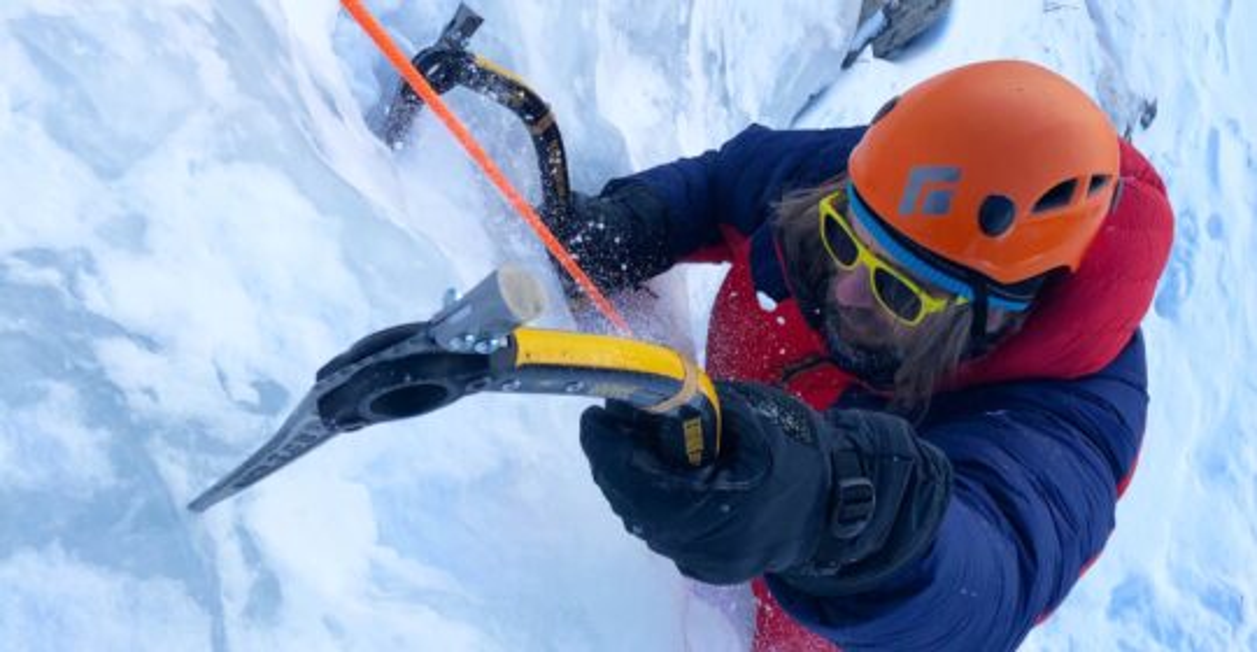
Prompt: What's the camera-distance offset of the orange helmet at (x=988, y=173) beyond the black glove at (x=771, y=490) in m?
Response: 0.31 metres behind.

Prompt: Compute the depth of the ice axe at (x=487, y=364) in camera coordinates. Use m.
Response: I'd say 1.06 metres.

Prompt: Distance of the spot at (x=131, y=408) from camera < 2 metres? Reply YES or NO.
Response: YES

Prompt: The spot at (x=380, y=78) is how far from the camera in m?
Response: Depth: 1.95 metres.

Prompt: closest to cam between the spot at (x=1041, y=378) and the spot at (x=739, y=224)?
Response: I'd say the spot at (x=1041, y=378).

